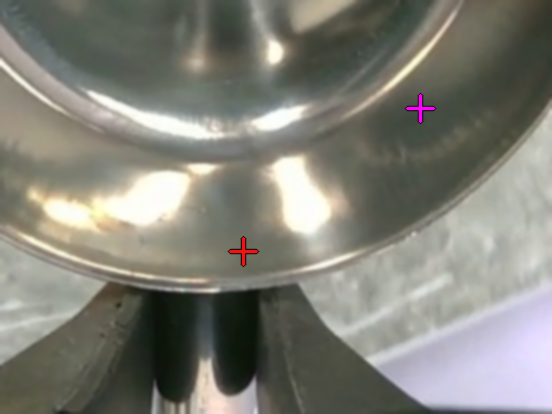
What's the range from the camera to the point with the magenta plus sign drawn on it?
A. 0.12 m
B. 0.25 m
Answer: A
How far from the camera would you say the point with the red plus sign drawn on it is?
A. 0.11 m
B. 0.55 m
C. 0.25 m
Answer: A
